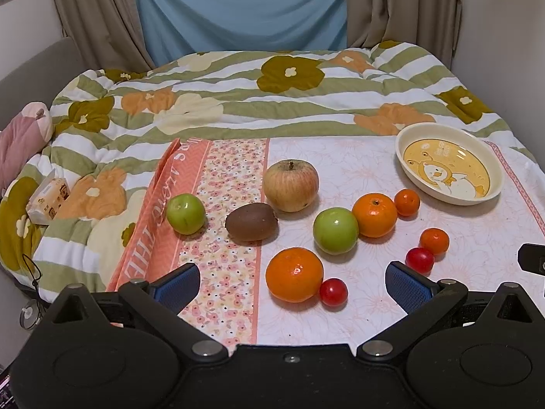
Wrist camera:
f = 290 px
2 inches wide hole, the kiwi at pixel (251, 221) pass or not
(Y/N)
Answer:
N
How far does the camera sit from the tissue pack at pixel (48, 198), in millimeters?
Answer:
589 millimeters
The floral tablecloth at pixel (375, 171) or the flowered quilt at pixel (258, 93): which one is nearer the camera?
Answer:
the floral tablecloth
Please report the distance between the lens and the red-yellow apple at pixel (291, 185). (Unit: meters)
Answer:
0.354 meters
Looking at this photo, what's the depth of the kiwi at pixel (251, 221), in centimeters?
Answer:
34.8 centimeters
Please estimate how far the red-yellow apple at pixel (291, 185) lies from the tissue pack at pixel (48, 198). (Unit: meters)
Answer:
0.719 meters
